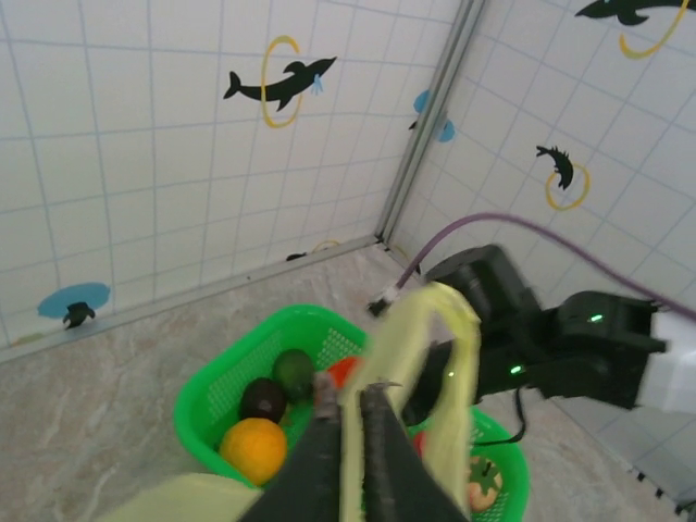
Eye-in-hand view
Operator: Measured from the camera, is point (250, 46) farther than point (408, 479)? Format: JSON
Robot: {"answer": true}
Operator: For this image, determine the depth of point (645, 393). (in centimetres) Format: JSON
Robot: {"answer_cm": 29.2}
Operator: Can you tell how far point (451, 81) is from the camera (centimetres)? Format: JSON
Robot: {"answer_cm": 78.1}
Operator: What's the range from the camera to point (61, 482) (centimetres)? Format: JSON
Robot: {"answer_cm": 45.2}
